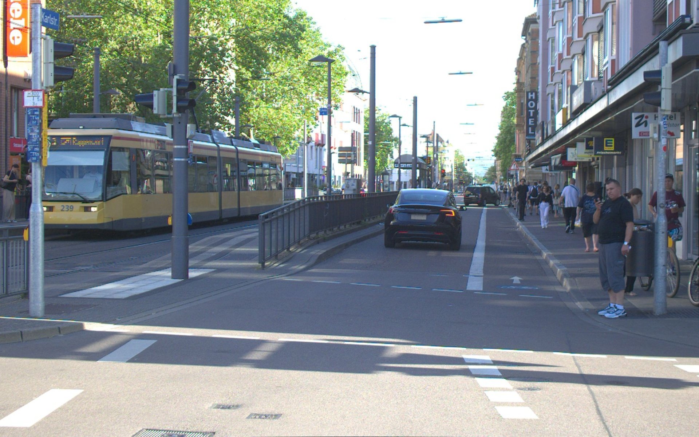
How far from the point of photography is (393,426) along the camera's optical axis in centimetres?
835

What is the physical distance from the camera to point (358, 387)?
981 centimetres

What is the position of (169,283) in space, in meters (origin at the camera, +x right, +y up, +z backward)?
(-2.65, -1.02, -18.59)

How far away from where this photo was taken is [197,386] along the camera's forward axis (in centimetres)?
975

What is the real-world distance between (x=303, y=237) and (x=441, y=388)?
15723 mm

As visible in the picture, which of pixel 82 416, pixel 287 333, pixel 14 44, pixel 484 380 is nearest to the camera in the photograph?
pixel 82 416

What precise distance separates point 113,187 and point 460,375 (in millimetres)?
23901

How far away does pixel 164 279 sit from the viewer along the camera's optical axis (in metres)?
19.2

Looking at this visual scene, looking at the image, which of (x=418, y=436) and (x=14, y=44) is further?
(x=14, y=44)

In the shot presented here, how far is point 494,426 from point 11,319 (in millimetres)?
6252

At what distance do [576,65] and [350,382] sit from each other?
152ft

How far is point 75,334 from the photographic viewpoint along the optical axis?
41.2 feet

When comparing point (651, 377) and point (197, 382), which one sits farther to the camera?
point (651, 377)

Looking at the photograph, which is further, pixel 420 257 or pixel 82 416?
pixel 420 257

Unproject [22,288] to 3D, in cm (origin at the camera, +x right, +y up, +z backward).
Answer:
(-406, -92, -1556)

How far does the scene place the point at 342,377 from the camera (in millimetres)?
10359

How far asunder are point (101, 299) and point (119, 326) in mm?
2798

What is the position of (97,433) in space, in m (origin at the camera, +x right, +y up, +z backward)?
(-1.57, -1.37, -7.83)

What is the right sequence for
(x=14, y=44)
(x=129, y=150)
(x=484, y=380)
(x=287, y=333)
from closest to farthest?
(x=484, y=380) < (x=287, y=333) < (x=129, y=150) < (x=14, y=44)

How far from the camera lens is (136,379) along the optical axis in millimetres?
9985

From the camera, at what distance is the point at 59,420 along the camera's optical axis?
8.29 metres

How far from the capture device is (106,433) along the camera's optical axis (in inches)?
309

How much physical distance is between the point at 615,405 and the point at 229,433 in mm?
3098
